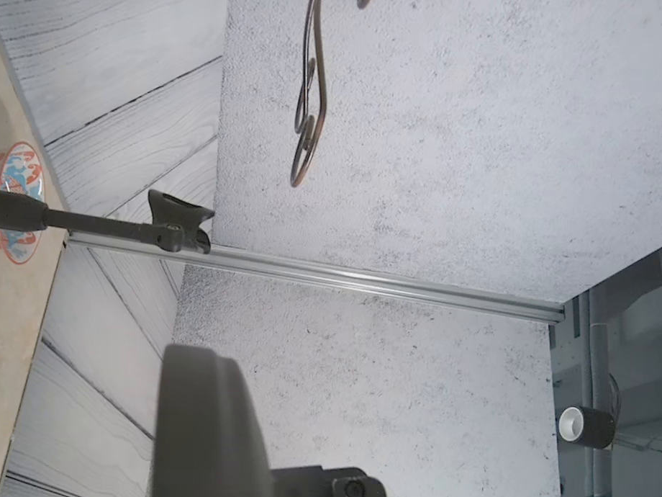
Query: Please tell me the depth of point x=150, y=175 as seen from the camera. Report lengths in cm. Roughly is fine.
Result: ~74 centimeters
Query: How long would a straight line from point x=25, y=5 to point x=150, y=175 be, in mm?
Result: ~272 millimeters
